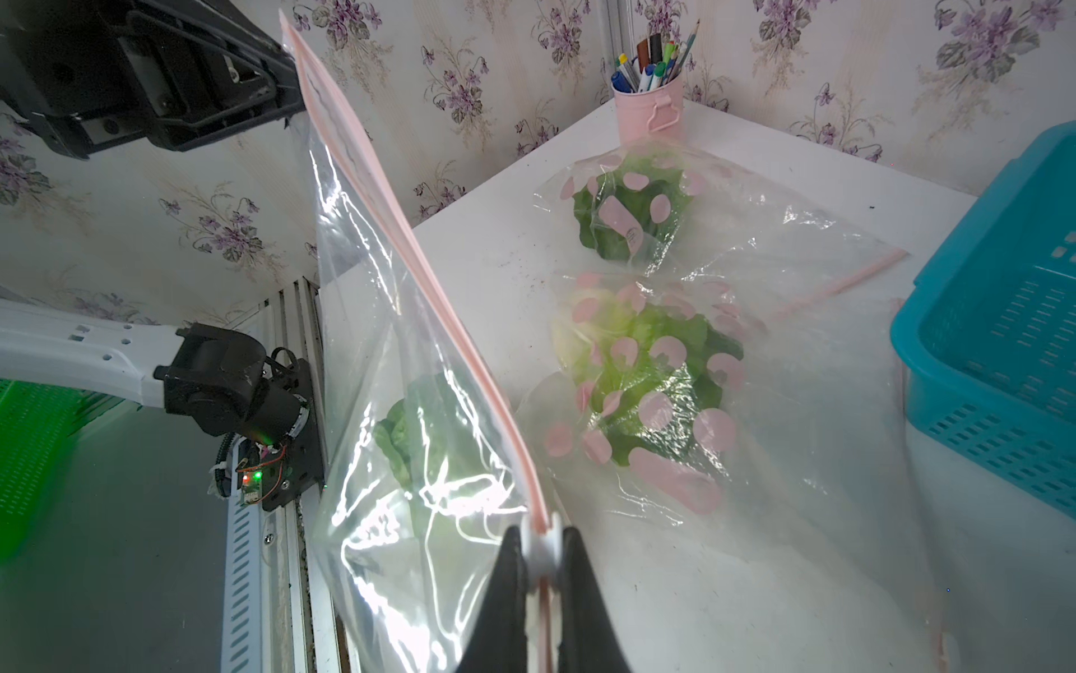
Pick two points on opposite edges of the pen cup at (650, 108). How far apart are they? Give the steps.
True size: about 8.6 cm
Opposite edges: (616, 111), (682, 106)
Size in the image = sqrt((682 - 616)^2 + (111 - 106)^2) = 66 px
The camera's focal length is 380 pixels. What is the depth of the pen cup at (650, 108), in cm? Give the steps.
Distance from the camera = focal length * true size / size in the image = 380 * 8.6 / 66 = 49.5 cm
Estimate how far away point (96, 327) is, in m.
0.34
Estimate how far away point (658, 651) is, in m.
0.26
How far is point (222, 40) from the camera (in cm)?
15.6
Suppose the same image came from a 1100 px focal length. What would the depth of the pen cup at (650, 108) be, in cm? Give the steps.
Distance from the camera = focal length * true size / size in the image = 1100 * 8.6 / 66 = 143.3 cm
